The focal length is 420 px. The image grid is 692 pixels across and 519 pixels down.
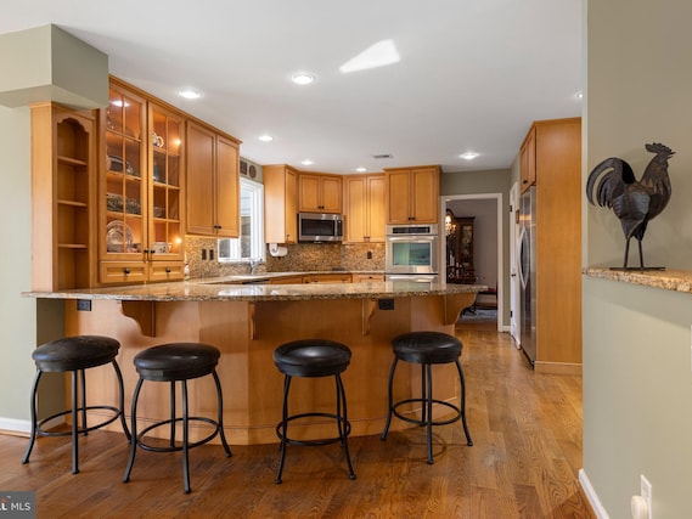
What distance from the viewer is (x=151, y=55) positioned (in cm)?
262

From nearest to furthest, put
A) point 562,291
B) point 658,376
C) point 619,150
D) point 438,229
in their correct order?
point 658,376 < point 619,150 < point 562,291 < point 438,229

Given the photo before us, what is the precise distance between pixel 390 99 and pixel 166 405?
276 cm

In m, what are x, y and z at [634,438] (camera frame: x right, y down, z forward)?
(0.96, 0.59, 1.40)

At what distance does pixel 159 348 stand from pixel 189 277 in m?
2.18

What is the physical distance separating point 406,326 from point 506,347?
9.48 ft

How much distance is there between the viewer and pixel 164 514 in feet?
5.95

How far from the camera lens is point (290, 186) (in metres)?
5.99

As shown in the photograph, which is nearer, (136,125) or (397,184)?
(136,125)

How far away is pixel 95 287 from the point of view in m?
2.77

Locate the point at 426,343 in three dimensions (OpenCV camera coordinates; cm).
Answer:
(45, 48, 238)

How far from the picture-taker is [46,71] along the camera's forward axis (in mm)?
2310

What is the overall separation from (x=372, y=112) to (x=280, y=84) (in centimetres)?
93

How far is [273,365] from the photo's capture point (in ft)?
8.42

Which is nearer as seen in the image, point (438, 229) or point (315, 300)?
point (315, 300)

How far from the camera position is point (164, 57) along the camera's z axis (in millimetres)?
2656

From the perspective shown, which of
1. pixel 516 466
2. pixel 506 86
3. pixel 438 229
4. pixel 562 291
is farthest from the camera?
pixel 438 229

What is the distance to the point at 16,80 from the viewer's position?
2356mm

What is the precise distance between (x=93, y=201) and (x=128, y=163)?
0.50 metres

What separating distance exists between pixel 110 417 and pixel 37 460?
464 mm

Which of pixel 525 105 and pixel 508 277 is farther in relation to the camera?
pixel 508 277

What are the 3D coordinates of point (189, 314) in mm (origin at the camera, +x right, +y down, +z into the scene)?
(-972, 339, 2575)

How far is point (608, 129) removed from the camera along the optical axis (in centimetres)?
180
